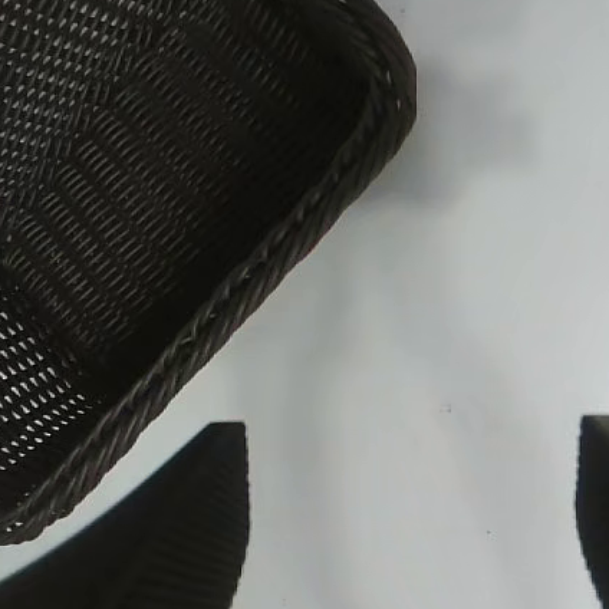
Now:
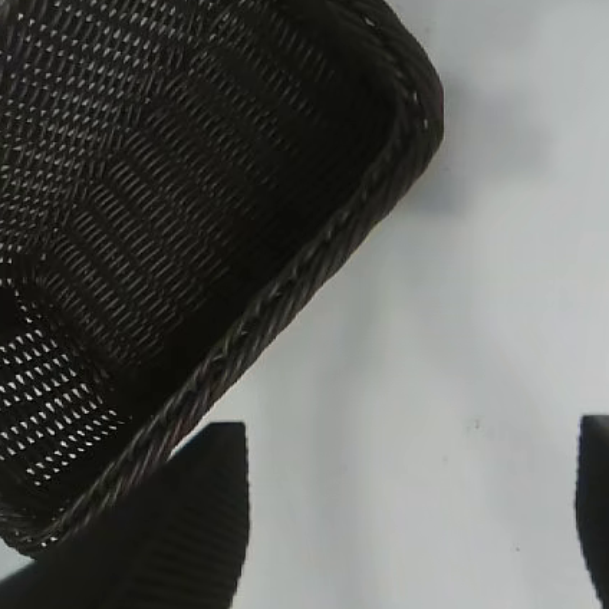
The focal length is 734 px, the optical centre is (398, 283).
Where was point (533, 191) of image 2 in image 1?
[508, 180]
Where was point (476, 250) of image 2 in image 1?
[450, 238]
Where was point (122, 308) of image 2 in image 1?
[90, 291]
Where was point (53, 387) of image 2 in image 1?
[19, 370]
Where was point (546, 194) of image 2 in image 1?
[521, 183]
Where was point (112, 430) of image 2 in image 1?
[80, 414]
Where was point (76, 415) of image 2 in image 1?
[43, 400]
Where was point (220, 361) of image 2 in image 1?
[189, 344]
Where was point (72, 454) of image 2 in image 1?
[38, 438]
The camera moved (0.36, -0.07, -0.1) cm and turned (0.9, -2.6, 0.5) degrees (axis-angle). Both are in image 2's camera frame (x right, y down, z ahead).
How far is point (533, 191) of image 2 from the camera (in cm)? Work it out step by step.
In image 1: (508, 180)
Lens distortion: small
Without the rotation = (508, 180) rotated by (-0.9, 2.6, -0.5) degrees = (541, 190)
Shift in x = 541 − 533 = 8 px, too small to triangulate
Estimated depth ≈ 35.9 cm
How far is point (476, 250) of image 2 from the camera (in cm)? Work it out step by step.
In image 1: (450, 238)
Lens distortion: small
Without the rotation = (450, 238) rotated by (-0.9, 2.6, -0.5) degrees = (483, 249)
Shift in x = 483 − 476 = 7 px, too small to triangulate
Estimated depth ≈ 37.3 cm
